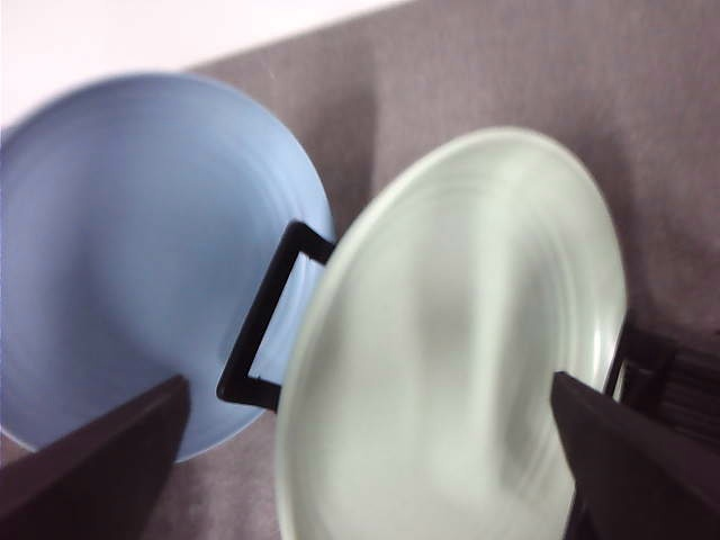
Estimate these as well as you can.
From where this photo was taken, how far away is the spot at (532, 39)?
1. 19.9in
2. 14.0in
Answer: 2
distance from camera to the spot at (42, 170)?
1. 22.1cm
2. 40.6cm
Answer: 1
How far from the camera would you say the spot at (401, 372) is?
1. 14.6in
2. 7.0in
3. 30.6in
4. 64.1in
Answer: 2
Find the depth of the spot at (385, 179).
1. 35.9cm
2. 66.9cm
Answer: 1
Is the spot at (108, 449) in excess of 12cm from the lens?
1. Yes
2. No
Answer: 2
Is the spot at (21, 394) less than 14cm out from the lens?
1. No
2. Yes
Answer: 1
